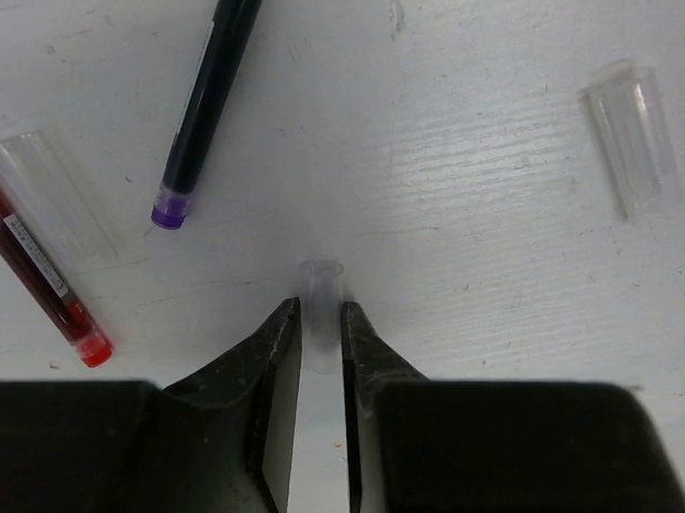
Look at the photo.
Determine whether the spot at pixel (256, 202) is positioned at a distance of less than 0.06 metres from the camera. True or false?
False
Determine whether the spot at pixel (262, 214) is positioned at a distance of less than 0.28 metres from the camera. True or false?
True
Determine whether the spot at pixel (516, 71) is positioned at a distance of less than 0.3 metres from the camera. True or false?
True
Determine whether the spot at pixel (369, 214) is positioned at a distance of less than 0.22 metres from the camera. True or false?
True
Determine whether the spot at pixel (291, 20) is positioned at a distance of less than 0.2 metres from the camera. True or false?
True
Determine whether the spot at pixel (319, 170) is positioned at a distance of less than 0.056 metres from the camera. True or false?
False
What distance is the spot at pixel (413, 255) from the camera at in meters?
Approximately 0.141 metres.
